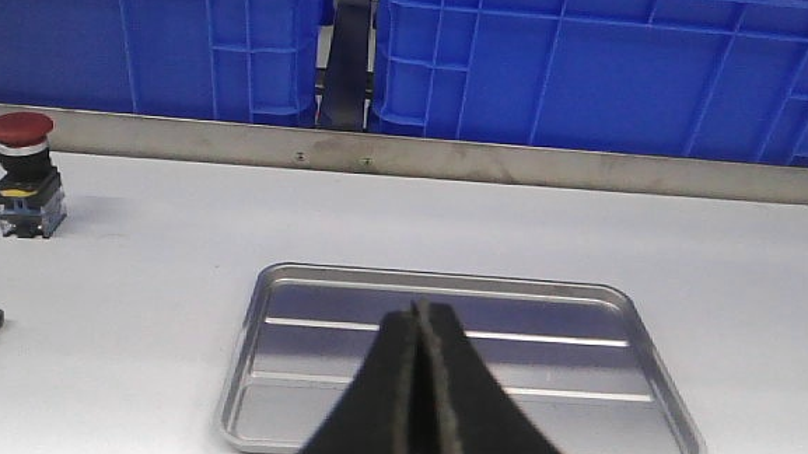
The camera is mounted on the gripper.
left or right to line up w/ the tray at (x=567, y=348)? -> right
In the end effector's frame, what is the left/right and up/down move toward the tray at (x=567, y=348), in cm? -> right: 9.0 cm, down: 16.8 cm
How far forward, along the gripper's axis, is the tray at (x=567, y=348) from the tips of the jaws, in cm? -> 24.7 cm
